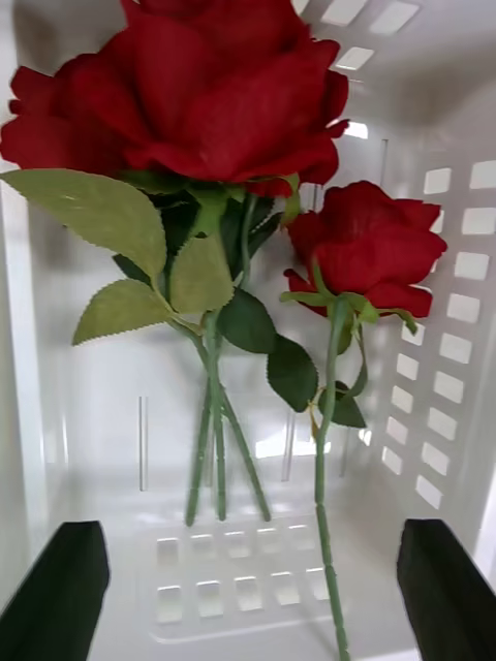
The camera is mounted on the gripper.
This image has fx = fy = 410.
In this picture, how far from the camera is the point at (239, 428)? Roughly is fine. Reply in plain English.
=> I'd say 0.29m.
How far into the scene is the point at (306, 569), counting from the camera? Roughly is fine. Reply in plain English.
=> Maybe 0.28m.
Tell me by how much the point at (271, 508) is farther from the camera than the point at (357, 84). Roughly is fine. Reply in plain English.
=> Looks like 0.08m.
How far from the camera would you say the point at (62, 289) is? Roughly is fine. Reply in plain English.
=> 0.25m.
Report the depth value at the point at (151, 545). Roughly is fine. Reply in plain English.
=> About 0.29m from the camera.
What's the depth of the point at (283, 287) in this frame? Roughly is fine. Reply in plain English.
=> Roughly 0.28m.
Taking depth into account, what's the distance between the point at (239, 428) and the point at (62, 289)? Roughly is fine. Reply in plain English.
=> My estimate is 0.15m.
